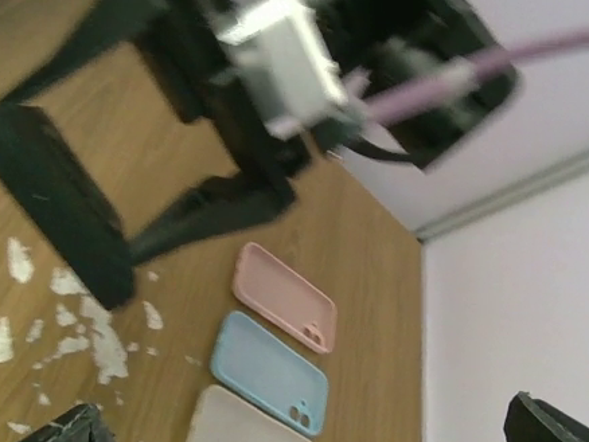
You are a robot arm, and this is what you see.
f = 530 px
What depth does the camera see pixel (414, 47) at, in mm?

Around 268 millimetres.

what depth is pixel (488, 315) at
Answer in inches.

Pixel (488, 315) sits about 30.9 inches away.

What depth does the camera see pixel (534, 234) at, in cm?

82.1 centimetres, roughly.

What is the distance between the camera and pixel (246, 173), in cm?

Estimated at 25.6 centimetres.

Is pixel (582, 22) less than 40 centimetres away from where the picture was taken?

No

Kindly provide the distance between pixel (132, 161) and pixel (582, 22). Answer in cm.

Estimated: 59.9 centimetres.

